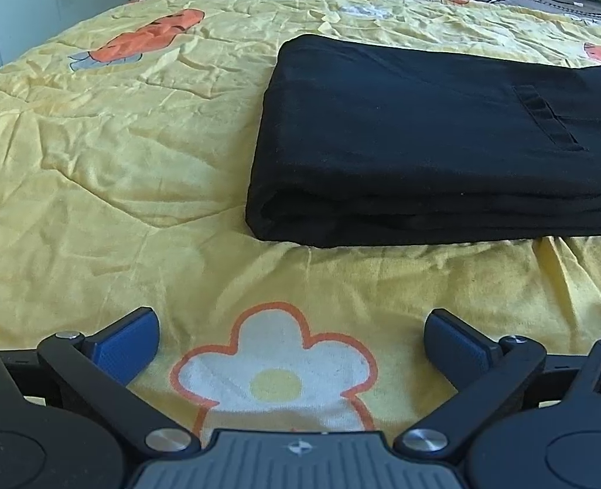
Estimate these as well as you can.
yellow flowered bedspread pixel: (68, 181)
